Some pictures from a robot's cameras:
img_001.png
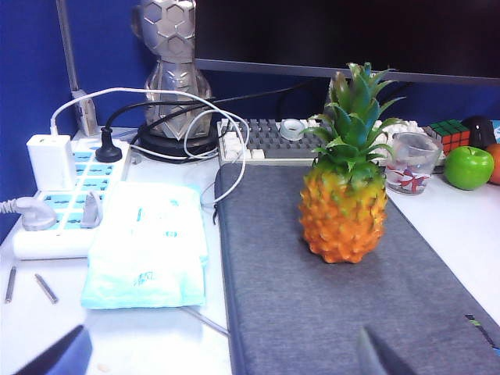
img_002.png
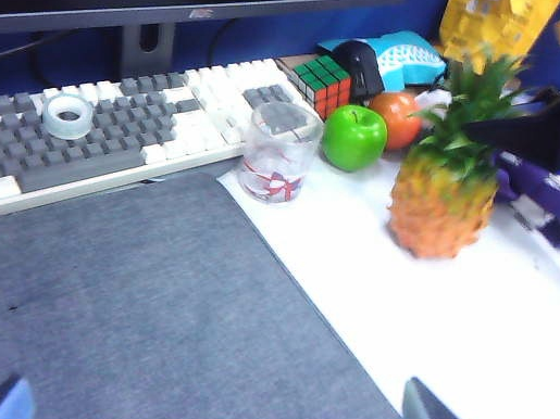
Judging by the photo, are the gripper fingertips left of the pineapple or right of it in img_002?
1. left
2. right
1
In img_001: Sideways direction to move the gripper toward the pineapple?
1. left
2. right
2
